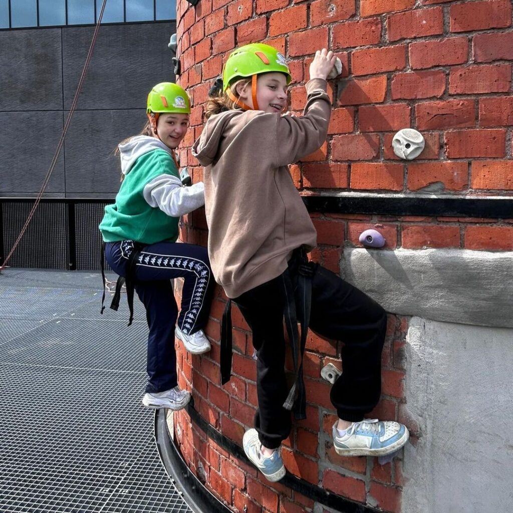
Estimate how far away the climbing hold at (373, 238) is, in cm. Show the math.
Edges: (358, 239), (385, 239)
Physical size ≈ 9.8 cm
Size in pixels = 385 - 358 = 27 px
Focal length ≈ 590 px
Distance from the camera = focal length * physical size / size in pixels = 590 * 9.8 / 27 = 214.1 cm
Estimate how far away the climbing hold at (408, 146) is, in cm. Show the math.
Edges: (391, 144), (425, 144)
Physical size ≈ 11.9 cm
Size in pixels = 425 - 391 = 34 px
Distance from the camera = focal length * physical size / size in pixels = 590 * 11.9 / 34 = 206.5 cm
